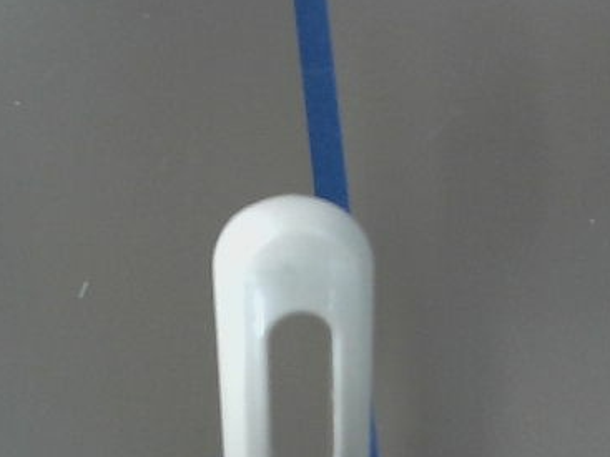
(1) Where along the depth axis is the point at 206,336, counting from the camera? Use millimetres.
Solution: 224 mm
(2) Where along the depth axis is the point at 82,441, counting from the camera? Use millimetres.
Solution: 218 mm
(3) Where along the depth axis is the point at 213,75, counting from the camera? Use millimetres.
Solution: 230 mm
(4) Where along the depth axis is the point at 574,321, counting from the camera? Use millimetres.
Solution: 232 mm
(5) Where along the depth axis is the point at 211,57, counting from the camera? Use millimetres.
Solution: 231 mm
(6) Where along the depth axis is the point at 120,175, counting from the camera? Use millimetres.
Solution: 226 mm
